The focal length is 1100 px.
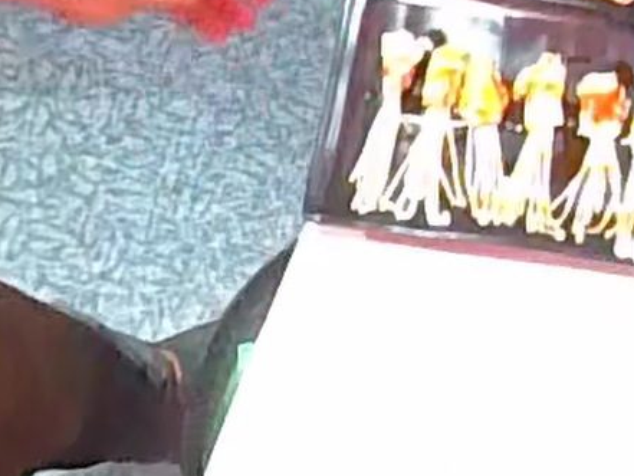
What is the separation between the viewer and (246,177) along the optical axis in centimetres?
153.7

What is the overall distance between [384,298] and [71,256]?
935 mm

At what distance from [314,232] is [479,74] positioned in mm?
143

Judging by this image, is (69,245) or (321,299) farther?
(69,245)

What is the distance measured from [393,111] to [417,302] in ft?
0.382

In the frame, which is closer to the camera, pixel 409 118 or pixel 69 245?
pixel 409 118

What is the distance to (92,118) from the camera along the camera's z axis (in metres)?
1.595

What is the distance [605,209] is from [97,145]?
1055 millimetres

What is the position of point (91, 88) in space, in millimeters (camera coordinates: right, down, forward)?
(-318, -214, 1606)

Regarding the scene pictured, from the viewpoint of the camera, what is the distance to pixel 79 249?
152.9 cm

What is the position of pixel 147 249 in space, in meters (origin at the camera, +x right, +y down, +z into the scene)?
(-0.224, 0.014, 1.517)

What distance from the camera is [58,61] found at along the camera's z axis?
162.5 cm

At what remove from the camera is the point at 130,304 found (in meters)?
1.488

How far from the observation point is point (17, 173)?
157.9 centimetres

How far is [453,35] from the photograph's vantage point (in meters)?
0.690

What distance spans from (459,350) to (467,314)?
2.2 cm

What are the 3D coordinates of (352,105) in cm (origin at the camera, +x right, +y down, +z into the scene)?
(2.2, -8.1, 67.3)

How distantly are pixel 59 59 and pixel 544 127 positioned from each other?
1104 mm

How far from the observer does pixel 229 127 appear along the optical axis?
1.571m

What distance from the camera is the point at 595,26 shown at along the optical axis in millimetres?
684
